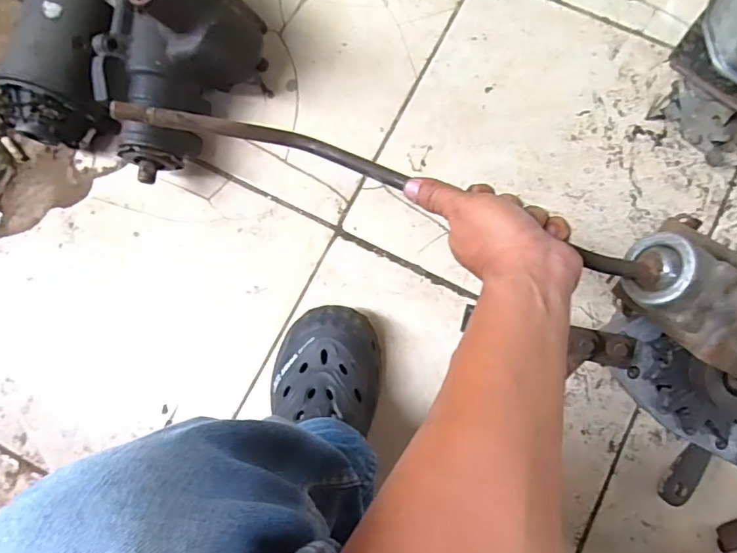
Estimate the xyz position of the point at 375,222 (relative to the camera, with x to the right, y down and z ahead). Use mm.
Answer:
(10, -65, 628)

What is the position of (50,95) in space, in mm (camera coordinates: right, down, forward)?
(-338, -194, 582)

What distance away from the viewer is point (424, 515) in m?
0.213

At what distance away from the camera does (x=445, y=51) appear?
64.6cm

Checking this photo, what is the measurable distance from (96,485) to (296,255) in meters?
0.460

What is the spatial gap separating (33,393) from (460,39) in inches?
26.21

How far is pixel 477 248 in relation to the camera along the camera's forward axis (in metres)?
0.333

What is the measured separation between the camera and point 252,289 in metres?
0.628

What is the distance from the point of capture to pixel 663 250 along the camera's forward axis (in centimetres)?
37.0

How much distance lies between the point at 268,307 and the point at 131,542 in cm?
46.5

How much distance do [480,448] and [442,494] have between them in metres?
0.027

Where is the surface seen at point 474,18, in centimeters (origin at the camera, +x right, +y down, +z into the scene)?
(13.5, -32.7, 64.7)

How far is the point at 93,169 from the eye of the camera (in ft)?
2.207

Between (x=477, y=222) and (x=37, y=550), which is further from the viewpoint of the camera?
(x=477, y=222)

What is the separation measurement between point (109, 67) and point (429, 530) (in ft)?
1.842

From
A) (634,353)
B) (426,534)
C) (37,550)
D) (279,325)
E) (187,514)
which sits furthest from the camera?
(279,325)

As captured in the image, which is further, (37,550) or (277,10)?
(277,10)

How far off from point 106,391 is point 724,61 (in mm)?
730

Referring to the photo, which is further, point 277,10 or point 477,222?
point 277,10

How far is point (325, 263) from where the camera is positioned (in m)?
0.630

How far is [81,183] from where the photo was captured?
2.201 ft

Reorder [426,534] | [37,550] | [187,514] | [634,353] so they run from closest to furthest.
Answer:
[37,550] < [187,514] < [426,534] < [634,353]

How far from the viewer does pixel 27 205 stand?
2.186 feet
